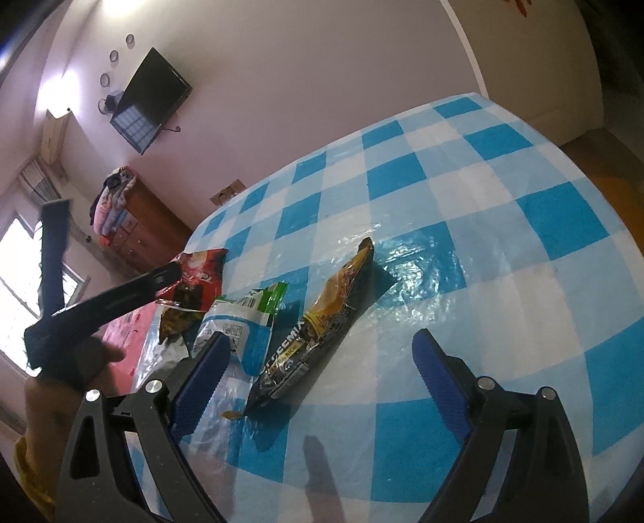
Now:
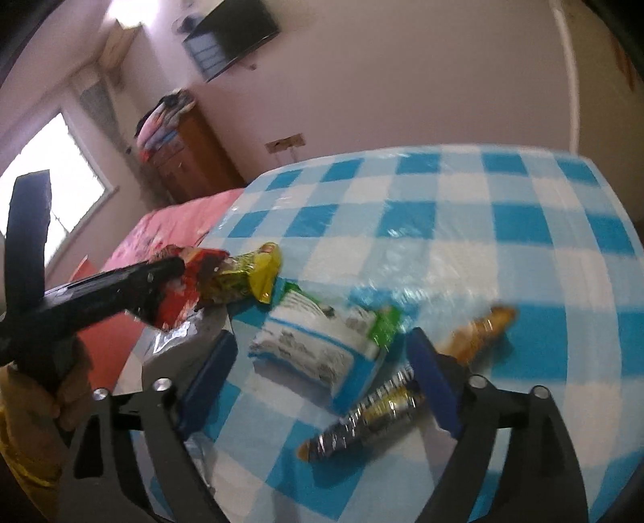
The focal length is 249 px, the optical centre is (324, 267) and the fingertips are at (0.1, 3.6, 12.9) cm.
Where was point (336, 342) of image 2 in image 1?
[233, 318]
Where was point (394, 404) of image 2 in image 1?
[290, 356]
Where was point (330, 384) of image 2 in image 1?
[236, 352]
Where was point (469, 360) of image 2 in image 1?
[344, 299]
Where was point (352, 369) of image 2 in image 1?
[249, 336]
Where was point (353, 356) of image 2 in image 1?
[247, 324]
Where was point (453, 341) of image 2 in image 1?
[325, 288]
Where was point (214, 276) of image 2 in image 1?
[166, 310]
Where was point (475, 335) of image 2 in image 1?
[341, 276]
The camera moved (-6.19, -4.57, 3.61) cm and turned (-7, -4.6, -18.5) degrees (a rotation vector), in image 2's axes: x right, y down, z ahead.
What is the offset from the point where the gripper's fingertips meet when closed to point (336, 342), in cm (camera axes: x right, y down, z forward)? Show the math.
In image 1: (233, 318)
Lens distortion: too large to triangulate
Estimated depth ≈ 13.2 cm
Right of the camera = (x - centre x) * depth / focal length = (336 - 324) * 13.2 / 249 = 0.6 cm
Down from the camera = (y - centre y) * depth / focal length = (342 - 267) * 13.2 / 249 = 4.0 cm
Offset = (right, down, depth) - fingertips = (0.6, 4.0, 13.2) - (0.1, 3.6, 12.9) = (0.5, 0.4, 0.3) cm
Between the fingers? yes
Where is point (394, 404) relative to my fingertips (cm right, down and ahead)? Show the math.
In image 1: (290, 356)
Lens distortion: too large to triangulate
Estimated depth ≈ 11.7 cm
Right of the camera ≈ 3.8 cm
Down from the camera ≈ 7.5 cm
Offset = (right, down, depth) - fingertips = (3.8, 7.5, 11.7) - (0.1, 3.6, 12.9) = (3.7, 3.9, -1.2) cm
Between the fingers? no
